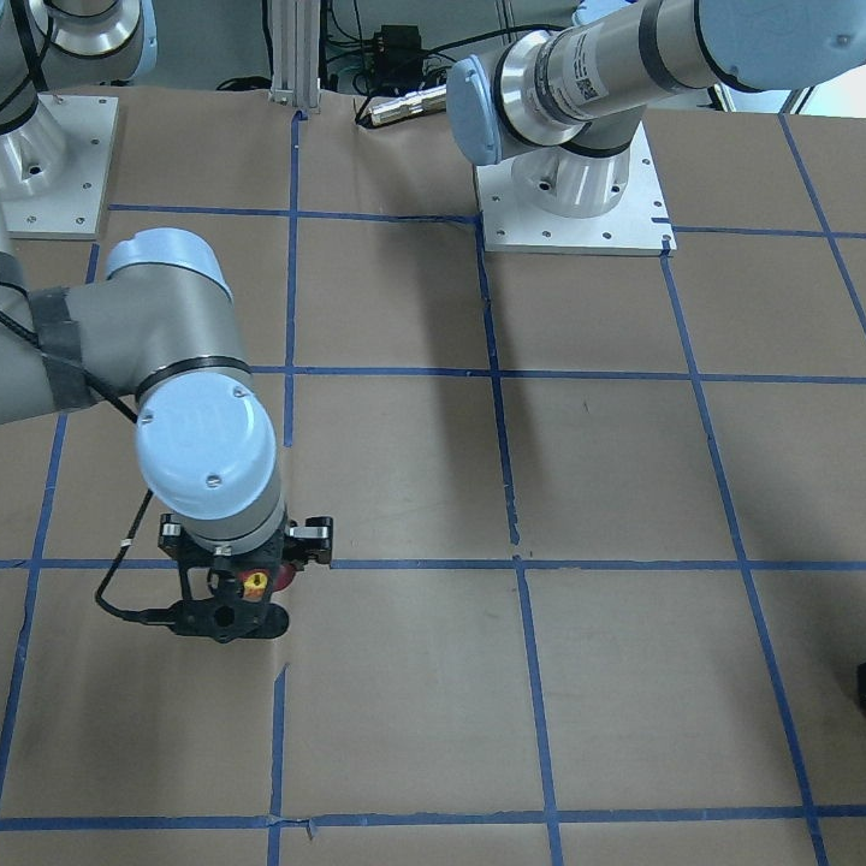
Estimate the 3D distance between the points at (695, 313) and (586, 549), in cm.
36.3
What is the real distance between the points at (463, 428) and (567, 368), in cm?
15.4
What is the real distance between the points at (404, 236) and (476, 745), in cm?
63.0
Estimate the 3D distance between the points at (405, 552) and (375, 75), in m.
1.767
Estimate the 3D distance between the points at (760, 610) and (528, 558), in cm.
23.9
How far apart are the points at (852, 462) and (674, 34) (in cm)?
54.4
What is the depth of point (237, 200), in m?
1.098
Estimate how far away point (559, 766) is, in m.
0.770
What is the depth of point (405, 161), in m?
1.143
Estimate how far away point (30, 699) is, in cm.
77.4
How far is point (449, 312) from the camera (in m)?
1.027
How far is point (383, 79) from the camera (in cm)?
224.8
